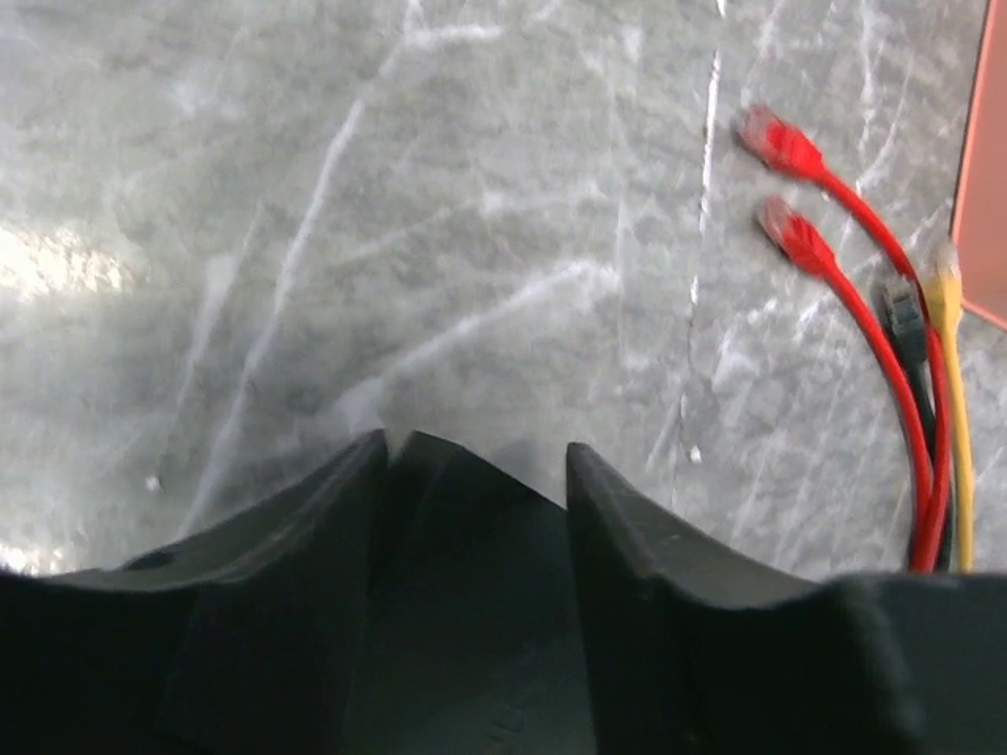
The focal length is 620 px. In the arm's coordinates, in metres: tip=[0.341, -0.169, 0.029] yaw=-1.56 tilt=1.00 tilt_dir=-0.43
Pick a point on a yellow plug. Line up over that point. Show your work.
Yellow plug: at (941, 291)
Going straight down, the gripper lands at: (470, 453)
Gap right in the picture ≈ 0.233 m
Gap up in the picture ≈ 0.057 m
Picture right, in the arm's axes = (cos(yaw), sin(yaw)) = (cos(-1.56), sin(-1.56)) = (0.011, -1.000)
Picture up, in the arm's axes = (-sin(yaw), cos(yaw)) = (1.000, 0.011)
Move = gap right * picture right + gap up * picture up = 0.233 * (0.011, -1.000) + 0.057 * (1.000, 0.011) = (0.060, -0.232) m
New position = tip + move = (0.341, -0.169) + (0.060, -0.232) = (0.401, -0.401) m
Distance to move = sqrt(0.060^2 + (-0.232)^2) = 0.240 m
Lined up already (within 0.02 m)? 0.240 >= 0.02, so no
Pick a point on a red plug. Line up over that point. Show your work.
Red plug: at (774, 140)
Going straight down, the gripper lands at: (470, 453)
Gap right in the picture ≈ 0.131 m
Gap up in the picture ≈ 0.107 m
Picture right, in the arm's axes = (cos(yaw), sin(yaw)) = (cos(-1.56), sin(-1.56)) = (0.011, -1.000)
Picture up, in the arm's axes = (-sin(yaw), cos(yaw)) = (1.000, 0.011)
Move = gap right * picture right + gap up * picture up = 0.131 * (0.011, -1.000) + 0.107 * (1.000, 0.011) = (0.108, -0.130) m
New position = tip + move = (0.341, -0.169) + (0.108, -0.130) = (0.449, -0.299) m
Distance to move = sqrt(0.108^2 + (-0.130)^2) = 0.169 m
Lined up already (within 0.02 m)? 0.169 >= 0.02, so no
